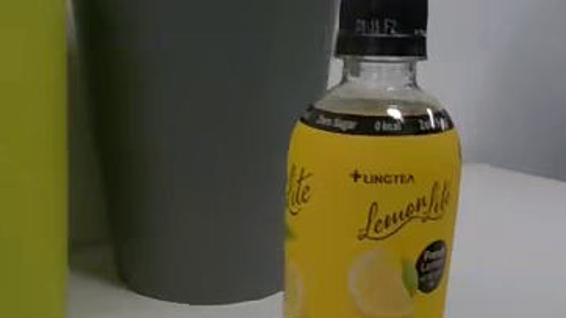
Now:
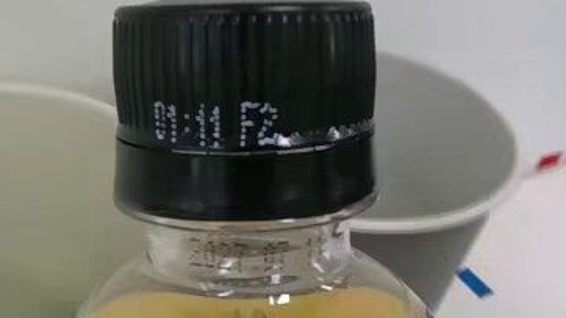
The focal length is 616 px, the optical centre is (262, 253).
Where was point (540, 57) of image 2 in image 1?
hidden
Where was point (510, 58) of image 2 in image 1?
hidden
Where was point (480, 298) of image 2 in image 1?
hidden
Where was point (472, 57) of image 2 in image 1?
hidden
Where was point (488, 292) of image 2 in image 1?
hidden
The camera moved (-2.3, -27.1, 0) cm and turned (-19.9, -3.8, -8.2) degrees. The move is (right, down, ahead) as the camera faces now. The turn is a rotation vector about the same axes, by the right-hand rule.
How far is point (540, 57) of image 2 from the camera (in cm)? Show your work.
Same point in image 1: hidden, so can't triangulate
Depth ≈ 58.6 cm
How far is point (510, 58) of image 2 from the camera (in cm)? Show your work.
Same point in image 1: hidden, so can't triangulate
Depth ≈ 56.5 cm
